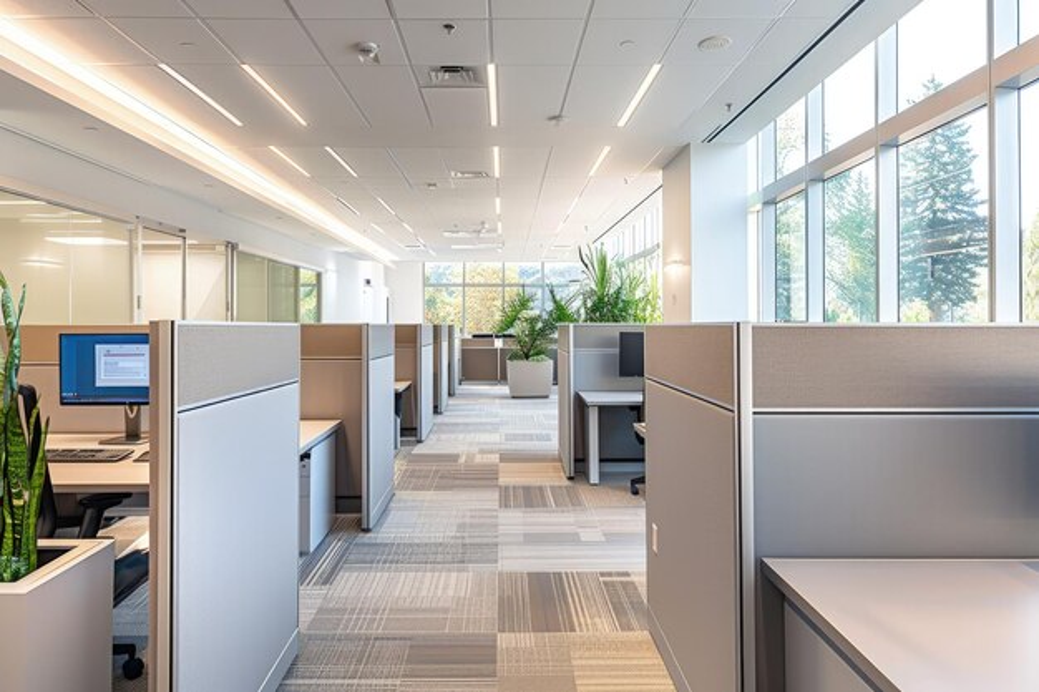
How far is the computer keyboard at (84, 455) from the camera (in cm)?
233.0
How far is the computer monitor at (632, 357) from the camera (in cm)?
467.6
